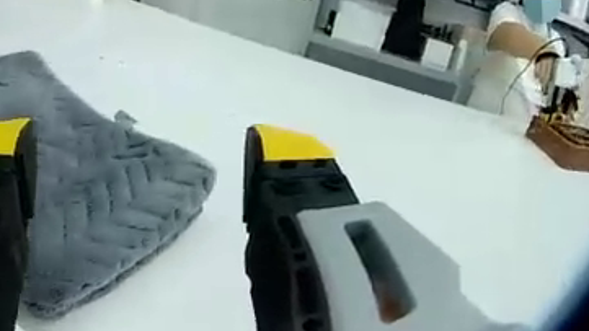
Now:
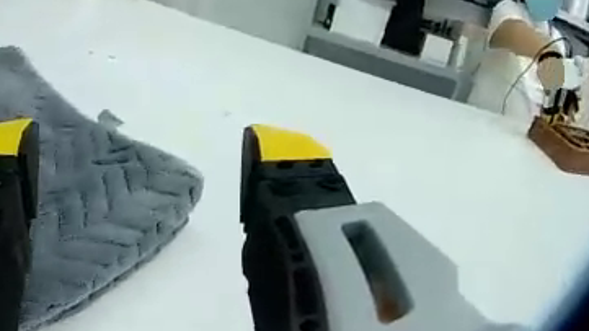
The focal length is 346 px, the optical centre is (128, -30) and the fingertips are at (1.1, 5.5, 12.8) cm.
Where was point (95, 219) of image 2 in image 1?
[119, 206]
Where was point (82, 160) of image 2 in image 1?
[103, 155]
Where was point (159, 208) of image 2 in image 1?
[176, 197]
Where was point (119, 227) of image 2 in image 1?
[142, 213]
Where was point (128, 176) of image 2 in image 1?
[147, 168]
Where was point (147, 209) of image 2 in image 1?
[166, 197]
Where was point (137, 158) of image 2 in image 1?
[155, 153]
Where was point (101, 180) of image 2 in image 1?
[124, 172]
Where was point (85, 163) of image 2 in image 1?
[106, 158]
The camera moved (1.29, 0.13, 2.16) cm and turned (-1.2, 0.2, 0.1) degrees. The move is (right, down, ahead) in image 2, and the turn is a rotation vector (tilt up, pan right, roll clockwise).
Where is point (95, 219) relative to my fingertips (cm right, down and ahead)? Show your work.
In image 1: (119, 206)
Lens distortion: too large to triangulate
Depth by eye ≈ 15.5 cm
Right of the camera ≈ -1.9 cm
Down from the camera ≈ 13.8 cm
From the fingertips = (right, down, depth) - fingertips = (-1.9, 13.8, 15.5) - (1.1, 5.5, 12.8) = (-3.0, 8.3, 2.7) cm
Would closing now pinch that exact spot? no
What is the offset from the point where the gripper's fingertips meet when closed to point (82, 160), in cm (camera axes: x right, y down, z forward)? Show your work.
In image 1: (103, 155)
Lens distortion: too large to triangulate
Depth by eye ≈ 21.3 cm
Right of the camera ≈ -3.2 cm
Down from the camera ≈ 13.2 cm
From the fingertips = (right, down, depth) - fingertips = (-3.2, 13.2, 21.3) - (1.1, 5.5, 12.8) = (-4.3, 7.7, 8.5) cm
Would closing now pinch that exact spot? no
